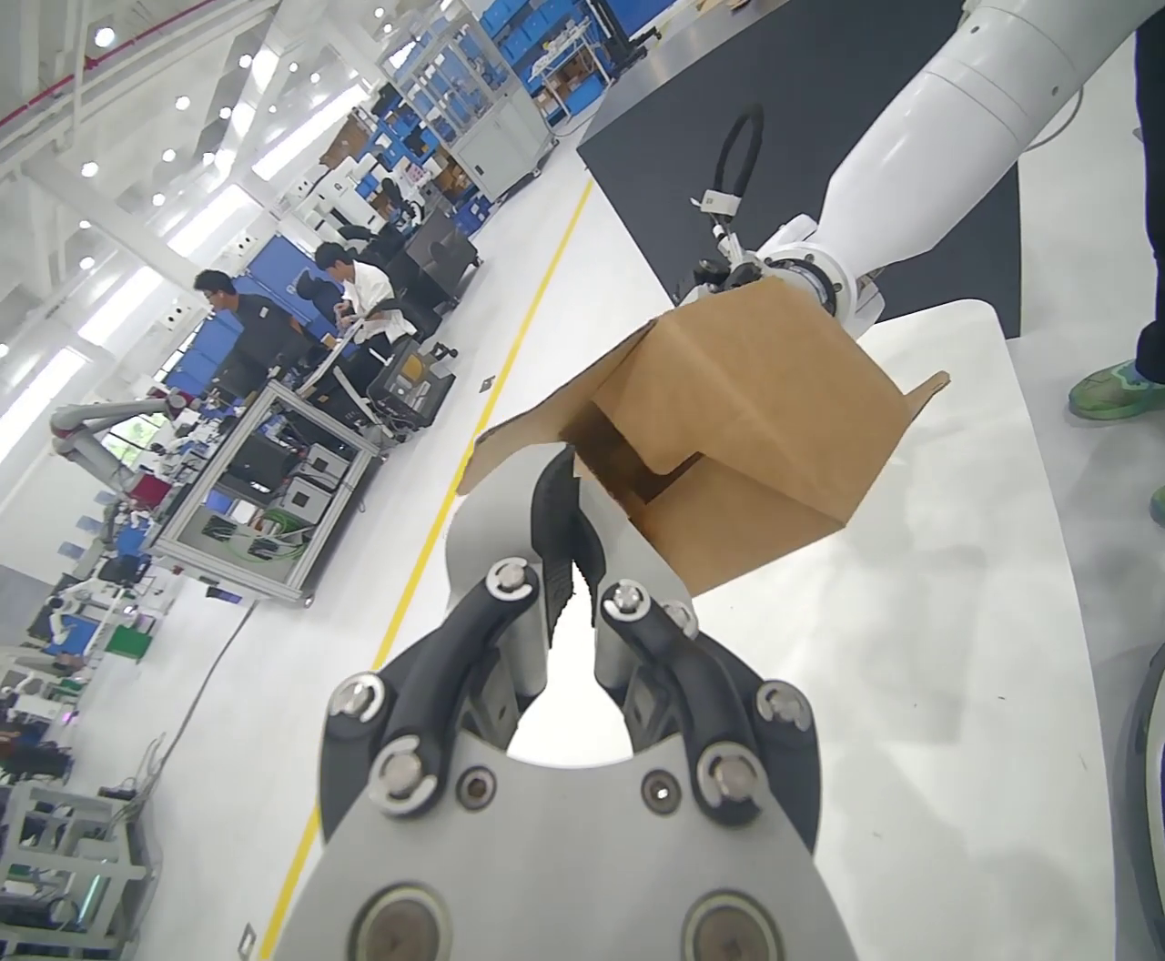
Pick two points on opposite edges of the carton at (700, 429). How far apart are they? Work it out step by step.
True span ≈ 8.6 cm
Edge pixels: (635, 331), (784, 553)
Apparent span = √((784 - 635)² + (553 - 331)²) = 267 px
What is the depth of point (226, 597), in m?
3.555
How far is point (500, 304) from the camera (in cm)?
346.8
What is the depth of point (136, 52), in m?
3.182
